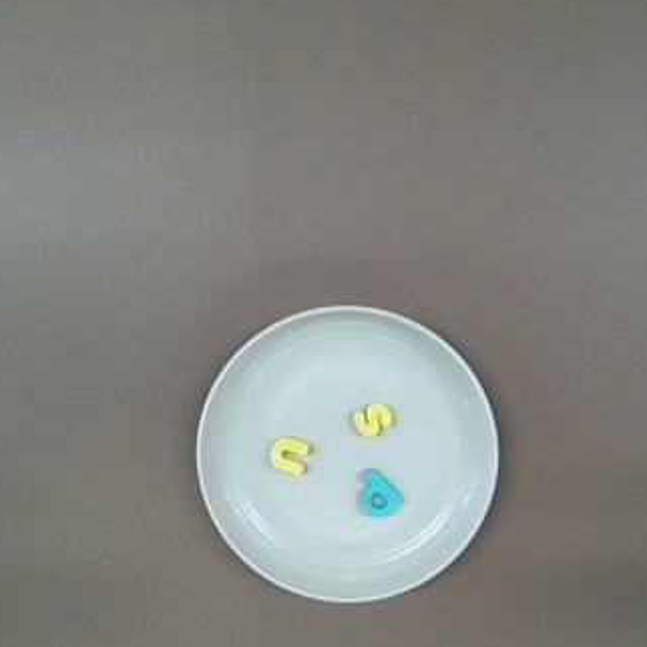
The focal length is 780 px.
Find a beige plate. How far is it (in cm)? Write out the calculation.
Location: (262, 523)
Edge pixels: (195, 454), (499, 454)
Size in the image = 499 - 195 = 304 px
Physical size ~ 20.1 cm
Depth = focal length * physical size / size in the image = 780 * 20.1 / 304 = 51.6 cm
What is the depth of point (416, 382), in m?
0.521
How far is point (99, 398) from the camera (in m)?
0.534
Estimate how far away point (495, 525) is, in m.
0.538
